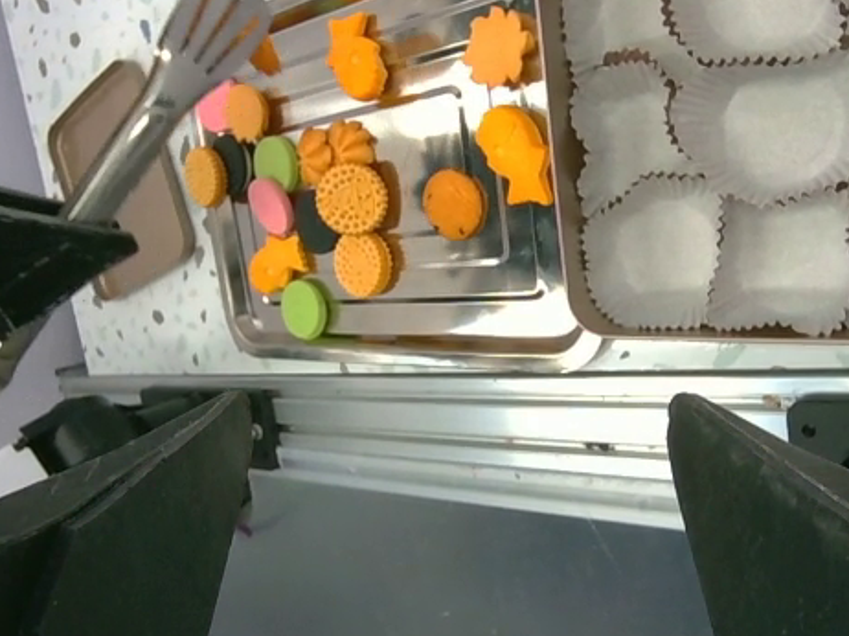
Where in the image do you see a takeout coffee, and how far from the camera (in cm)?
not in this picture

Find a tan box and give the pixel.
(x=561, y=149)

